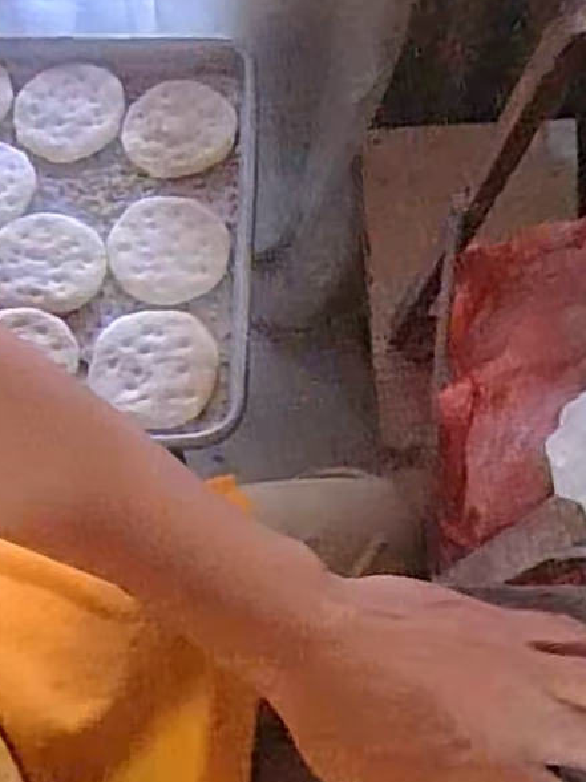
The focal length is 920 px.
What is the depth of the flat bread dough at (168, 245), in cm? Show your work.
Edge pixels: (106, 250), (230, 250)
Actual size ~ 10.6 cm
Size in pixels = 230 - 106 = 124 px
Depth = focal length * actual size / size in pixels = 920 * 10.6 / 124 = 78.6 cm
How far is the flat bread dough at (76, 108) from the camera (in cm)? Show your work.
Edge pixels: (12, 114), (124, 114)
Actual size ~ 10.6 cm
Size in pixels = 124 - 12 = 112 px
Depth = focal length * actual size / size in pixels = 920 * 10.6 / 112 = 87.1 cm
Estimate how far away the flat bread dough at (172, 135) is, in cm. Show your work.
Edge pixels: (121, 130), (238, 130)
Actual size ~ 10.7 cm
Size in pixels = 238 - 121 = 117 px
Depth = focal length * actual size / size in pixels = 920 * 10.7 / 117 = 84.1 cm
